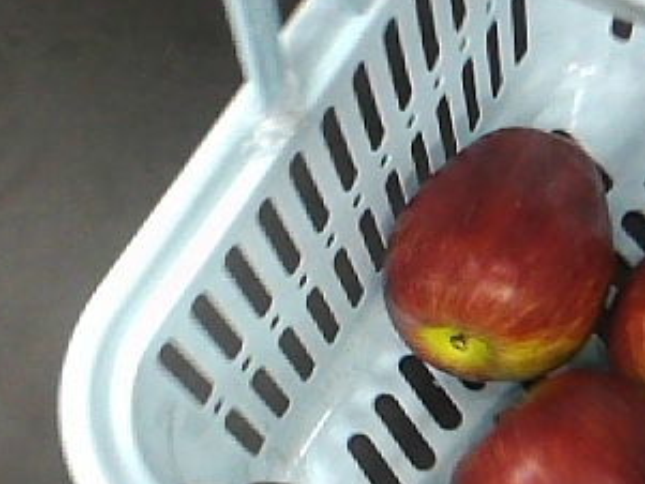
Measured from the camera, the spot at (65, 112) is 48.2 centimetres away.
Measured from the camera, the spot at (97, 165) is 46.6 centimetres away.
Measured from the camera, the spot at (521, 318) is 33.8 centimetres away.
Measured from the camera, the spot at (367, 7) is 30.2 centimetres away.
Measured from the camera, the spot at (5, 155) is 47.6 centimetres away.
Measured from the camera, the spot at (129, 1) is 50.4 centimetres away.
